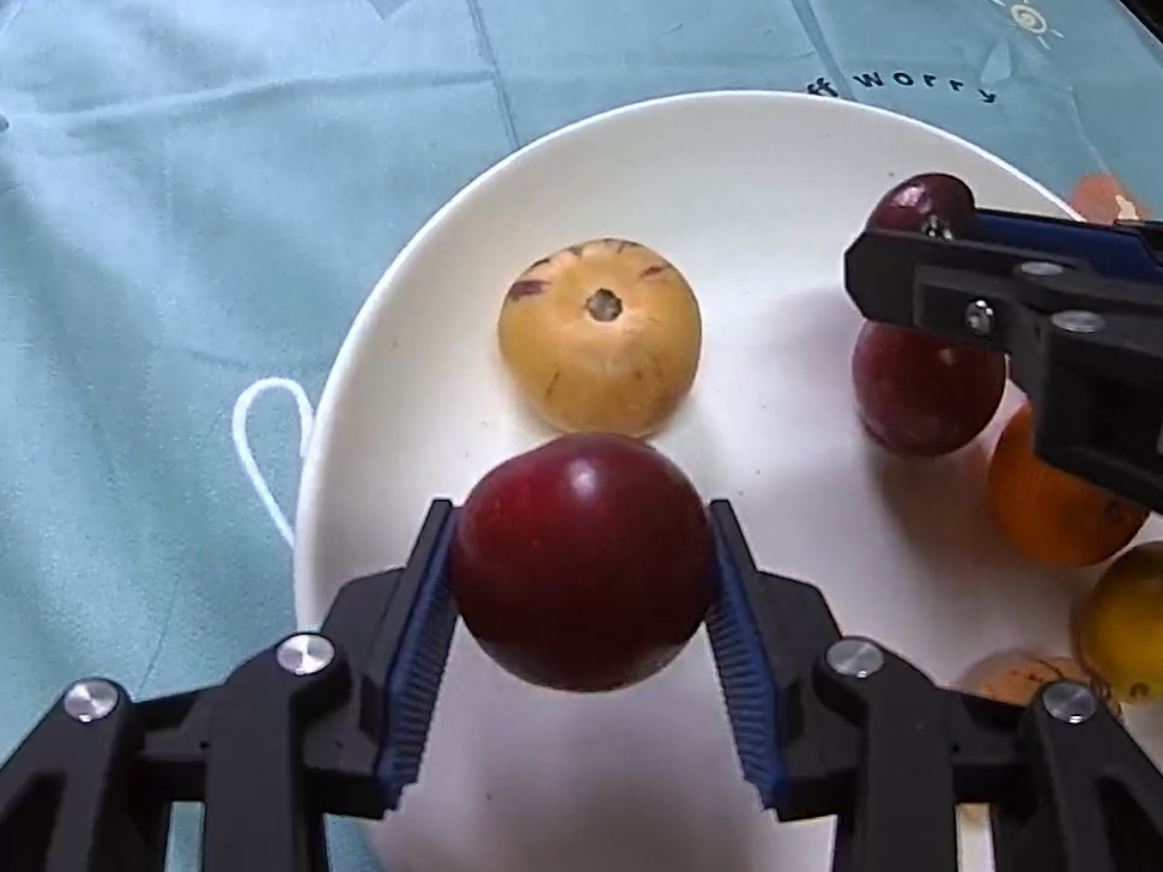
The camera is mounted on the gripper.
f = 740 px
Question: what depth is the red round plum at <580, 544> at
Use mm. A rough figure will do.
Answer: 94 mm.

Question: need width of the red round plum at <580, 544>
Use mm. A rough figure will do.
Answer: 39 mm.

